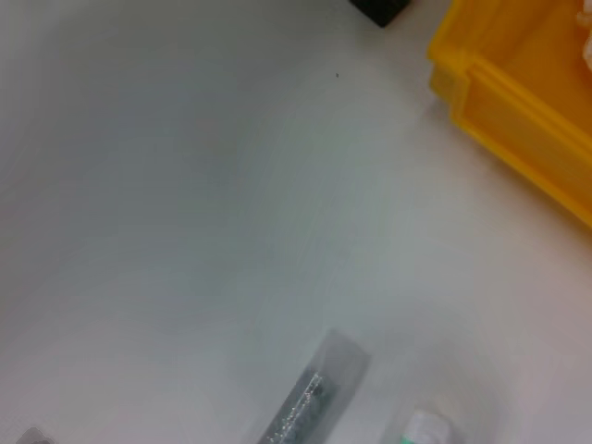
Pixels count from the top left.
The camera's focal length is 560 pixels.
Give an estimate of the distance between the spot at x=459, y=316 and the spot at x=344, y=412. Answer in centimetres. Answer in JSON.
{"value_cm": 5.8}
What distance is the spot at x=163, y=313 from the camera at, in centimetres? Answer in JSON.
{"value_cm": 22.9}
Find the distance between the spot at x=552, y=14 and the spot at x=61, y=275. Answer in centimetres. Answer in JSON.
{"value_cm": 23.2}
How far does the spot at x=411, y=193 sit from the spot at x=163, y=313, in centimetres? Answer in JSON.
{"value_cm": 11.3}
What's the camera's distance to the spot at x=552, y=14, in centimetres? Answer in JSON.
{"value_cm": 23.5}
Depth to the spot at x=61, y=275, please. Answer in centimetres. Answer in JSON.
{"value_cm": 23.6}
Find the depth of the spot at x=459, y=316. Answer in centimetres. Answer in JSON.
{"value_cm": 22.0}
